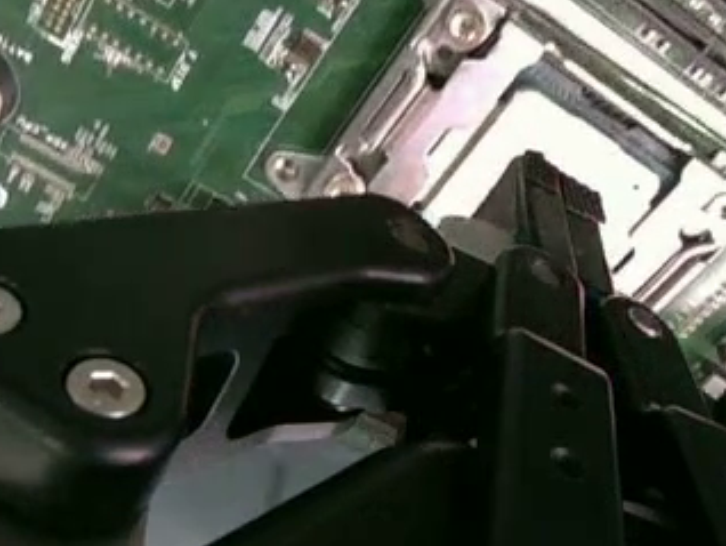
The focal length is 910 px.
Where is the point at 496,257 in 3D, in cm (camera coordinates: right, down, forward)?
(1.9, -0.2, 13.0)

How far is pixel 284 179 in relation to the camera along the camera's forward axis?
0.204 meters

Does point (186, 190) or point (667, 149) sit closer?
point (667, 149)

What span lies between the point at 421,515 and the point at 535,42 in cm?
11.7

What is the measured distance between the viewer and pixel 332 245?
10.6 centimetres

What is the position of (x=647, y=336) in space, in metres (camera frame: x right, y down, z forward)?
(0.039, 0.009, 0.121)

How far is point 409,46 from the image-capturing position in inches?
7.03

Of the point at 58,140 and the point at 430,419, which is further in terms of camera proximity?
the point at 58,140

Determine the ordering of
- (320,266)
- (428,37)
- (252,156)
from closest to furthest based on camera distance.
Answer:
1. (320,266)
2. (428,37)
3. (252,156)

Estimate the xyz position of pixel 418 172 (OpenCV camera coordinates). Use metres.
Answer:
(0.012, -0.021, 0.191)

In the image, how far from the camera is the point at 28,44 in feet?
0.639

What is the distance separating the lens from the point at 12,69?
198 millimetres

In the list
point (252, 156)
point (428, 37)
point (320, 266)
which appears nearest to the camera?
point (320, 266)

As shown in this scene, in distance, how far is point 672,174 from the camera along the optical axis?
186 mm

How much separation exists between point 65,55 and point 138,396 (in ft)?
0.454

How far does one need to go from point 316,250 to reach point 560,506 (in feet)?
0.136

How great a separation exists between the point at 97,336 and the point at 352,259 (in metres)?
0.034

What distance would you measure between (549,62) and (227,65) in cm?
6.6

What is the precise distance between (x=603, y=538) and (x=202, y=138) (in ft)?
0.481

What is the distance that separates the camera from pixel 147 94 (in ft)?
0.649

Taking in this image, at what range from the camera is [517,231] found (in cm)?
13.8

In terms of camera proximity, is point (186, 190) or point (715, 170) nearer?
point (715, 170)

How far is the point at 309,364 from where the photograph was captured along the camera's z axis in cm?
11.2
